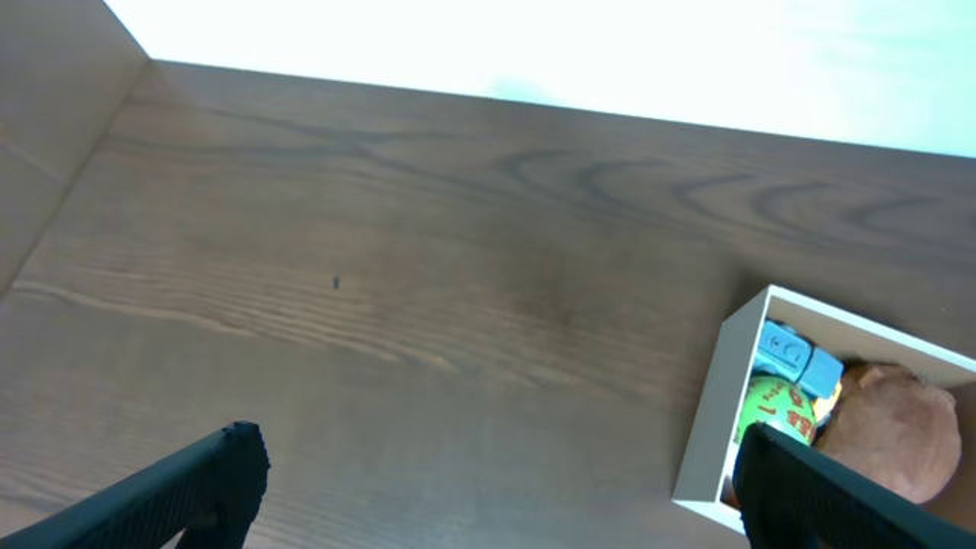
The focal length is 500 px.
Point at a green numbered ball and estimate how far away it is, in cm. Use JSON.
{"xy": [778, 404], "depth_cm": 38.7}
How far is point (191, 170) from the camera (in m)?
0.605
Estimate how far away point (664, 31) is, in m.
0.506
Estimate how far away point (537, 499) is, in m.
0.447
